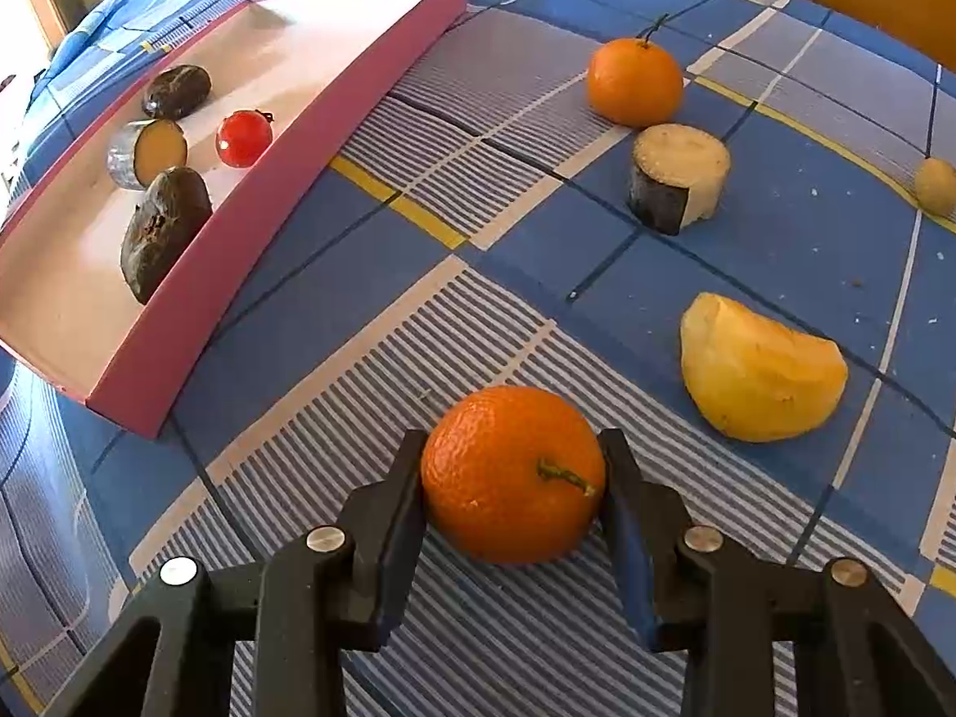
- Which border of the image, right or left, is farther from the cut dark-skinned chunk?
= left
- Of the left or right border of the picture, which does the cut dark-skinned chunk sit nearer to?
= right
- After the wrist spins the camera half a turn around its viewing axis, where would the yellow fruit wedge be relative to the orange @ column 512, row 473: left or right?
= left
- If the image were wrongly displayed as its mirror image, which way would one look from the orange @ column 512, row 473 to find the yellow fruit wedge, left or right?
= left
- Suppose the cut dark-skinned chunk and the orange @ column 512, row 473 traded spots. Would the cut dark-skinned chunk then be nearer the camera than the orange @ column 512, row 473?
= yes
